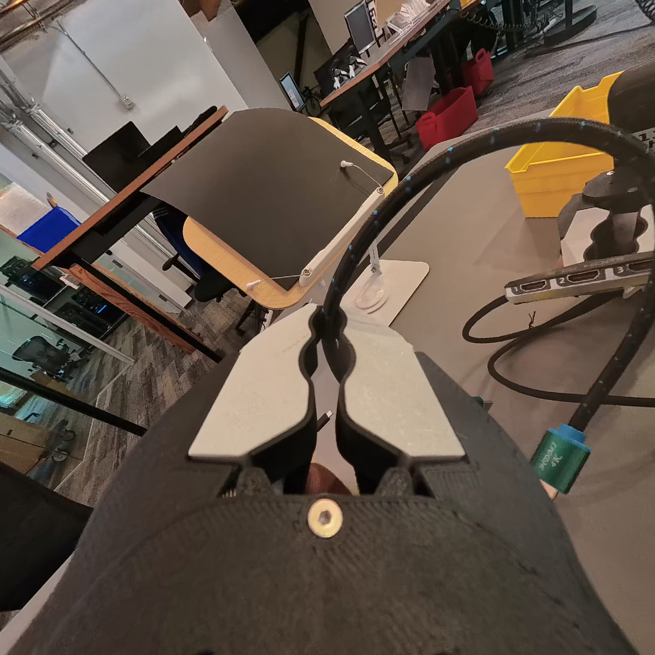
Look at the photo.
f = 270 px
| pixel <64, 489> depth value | 244.1 cm |
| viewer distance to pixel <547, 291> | 19.2 cm |
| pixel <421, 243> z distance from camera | 60.2 cm |
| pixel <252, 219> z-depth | 45.0 cm |
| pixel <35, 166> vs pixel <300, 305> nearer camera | pixel <300, 305> |
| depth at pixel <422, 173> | 8.9 cm |
